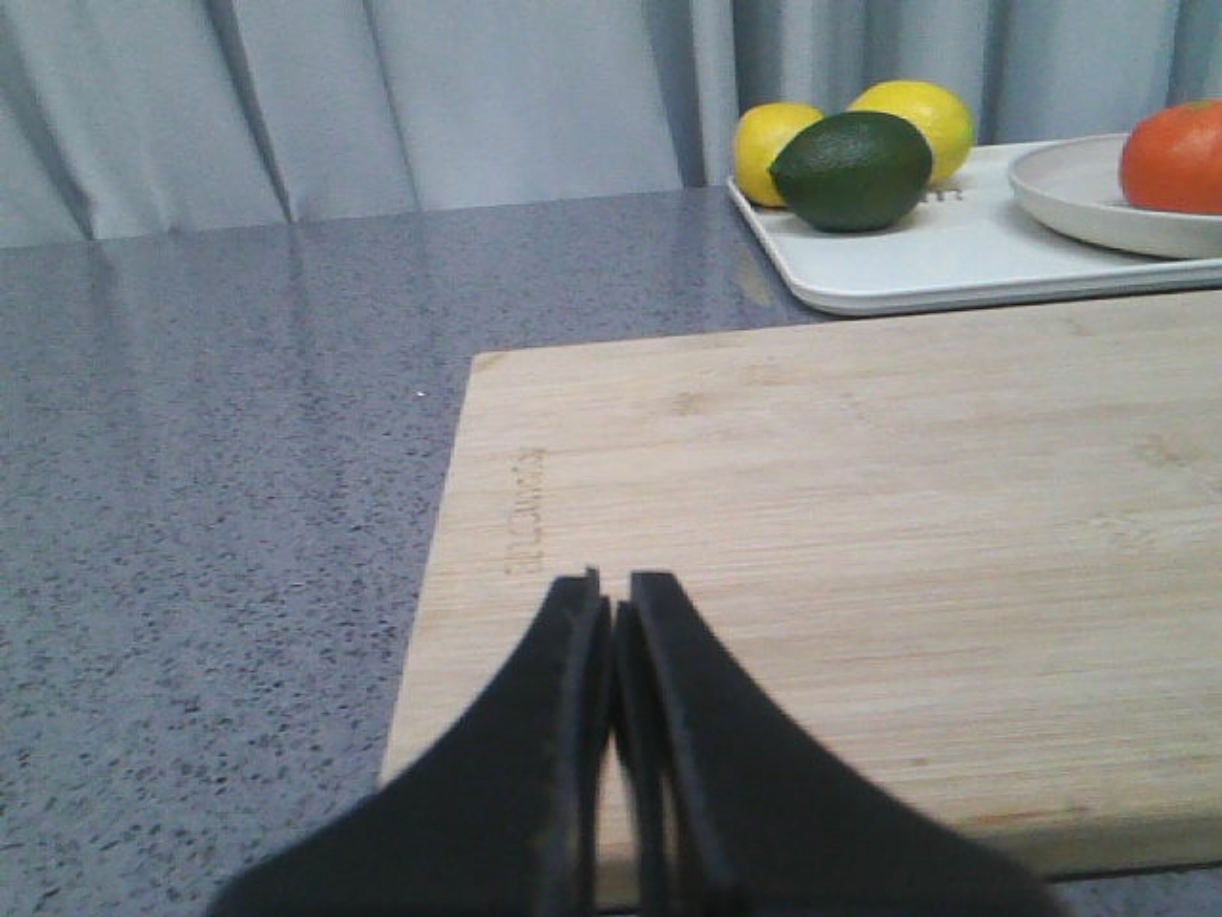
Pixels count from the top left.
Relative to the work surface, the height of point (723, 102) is 50 mm.
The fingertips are 76 mm off the work surface.
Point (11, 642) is 0 mm above the work surface.
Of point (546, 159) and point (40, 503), point (40, 503) is lower.
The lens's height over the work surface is 159 mm.
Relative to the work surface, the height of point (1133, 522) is 15 mm.
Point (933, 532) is 15 mm above the work surface.
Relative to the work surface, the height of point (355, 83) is 84 mm.
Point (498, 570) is 17 mm above the work surface.
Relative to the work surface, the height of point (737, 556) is 16 mm.
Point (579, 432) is 16 mm above the work surface.
